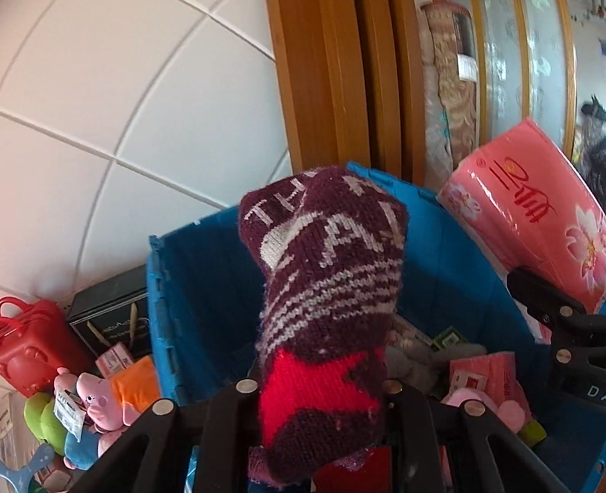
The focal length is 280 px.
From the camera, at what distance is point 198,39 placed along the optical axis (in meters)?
0.491

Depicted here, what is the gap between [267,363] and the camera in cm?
7.3

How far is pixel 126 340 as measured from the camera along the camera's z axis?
1.694ft

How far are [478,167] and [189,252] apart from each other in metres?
0.431

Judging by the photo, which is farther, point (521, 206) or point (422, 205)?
point (422, 205)

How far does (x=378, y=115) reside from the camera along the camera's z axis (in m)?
0.706

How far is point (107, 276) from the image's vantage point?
0.584m

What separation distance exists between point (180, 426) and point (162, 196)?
65.3 cm

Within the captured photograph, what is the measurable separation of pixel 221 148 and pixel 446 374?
0.672 meters

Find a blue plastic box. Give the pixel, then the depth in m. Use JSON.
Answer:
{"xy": [192, 274], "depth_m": 0.450}

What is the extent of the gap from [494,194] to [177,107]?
65.8cm

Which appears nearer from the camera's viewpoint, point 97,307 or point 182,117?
point 97,307

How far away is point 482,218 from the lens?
0.120 meters

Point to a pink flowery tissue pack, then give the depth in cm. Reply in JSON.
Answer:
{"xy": [537, 216], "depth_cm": 9.8}

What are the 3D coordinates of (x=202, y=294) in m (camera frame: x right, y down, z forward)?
(-0.182, 0.085, 0.470)

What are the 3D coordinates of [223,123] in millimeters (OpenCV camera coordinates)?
(-201, -309, 624)

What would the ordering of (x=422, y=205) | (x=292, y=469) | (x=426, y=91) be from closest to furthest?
(x=292, y=469)
(x=422, y=205)
(x=426, y=91)

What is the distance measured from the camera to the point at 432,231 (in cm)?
38.3

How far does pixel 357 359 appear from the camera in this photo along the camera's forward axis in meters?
0.066
